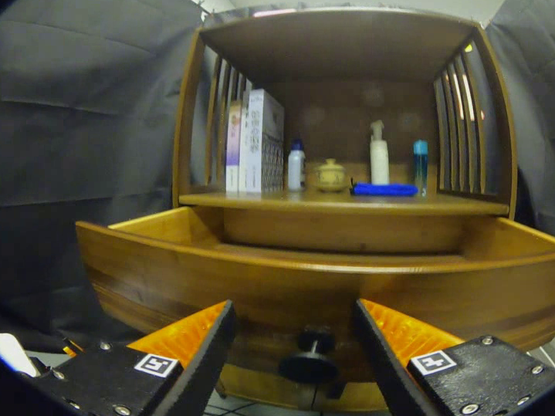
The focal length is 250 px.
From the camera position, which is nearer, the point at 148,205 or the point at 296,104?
the point at 296,104

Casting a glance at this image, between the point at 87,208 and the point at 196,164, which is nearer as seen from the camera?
the point at 87,208

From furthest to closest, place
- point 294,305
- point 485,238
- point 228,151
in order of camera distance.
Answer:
point 228,151 → point 485,238 → point 294,305

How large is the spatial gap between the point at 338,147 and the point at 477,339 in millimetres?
641

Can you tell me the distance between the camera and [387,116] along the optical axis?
597 mm

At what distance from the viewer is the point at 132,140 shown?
0.859 m

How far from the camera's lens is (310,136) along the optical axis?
26.12 inches

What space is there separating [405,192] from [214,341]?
0.472 metres

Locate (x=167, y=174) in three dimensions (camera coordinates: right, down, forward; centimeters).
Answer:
(-47.2, -16.1, 99.9)

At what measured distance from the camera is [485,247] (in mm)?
290

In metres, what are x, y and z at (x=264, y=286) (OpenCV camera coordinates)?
(-0.009, 0.059, 0.159)

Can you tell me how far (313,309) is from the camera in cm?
15.3

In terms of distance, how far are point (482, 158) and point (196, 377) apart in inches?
19.75

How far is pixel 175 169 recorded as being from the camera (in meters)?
0.393

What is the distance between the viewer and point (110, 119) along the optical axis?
29.65 inches

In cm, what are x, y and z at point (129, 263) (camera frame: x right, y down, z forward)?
(-13.5, 5.9, 19.7)

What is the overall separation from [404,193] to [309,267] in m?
0.397

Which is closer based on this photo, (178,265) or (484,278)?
(484,278)

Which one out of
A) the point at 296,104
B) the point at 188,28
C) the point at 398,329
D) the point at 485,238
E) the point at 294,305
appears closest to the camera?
the point at 398,329

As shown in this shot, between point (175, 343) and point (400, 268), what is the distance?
130 millimetres

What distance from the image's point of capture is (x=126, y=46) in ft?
2.337

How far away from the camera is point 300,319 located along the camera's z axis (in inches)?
6.22

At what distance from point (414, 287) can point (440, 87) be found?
0.643 metres
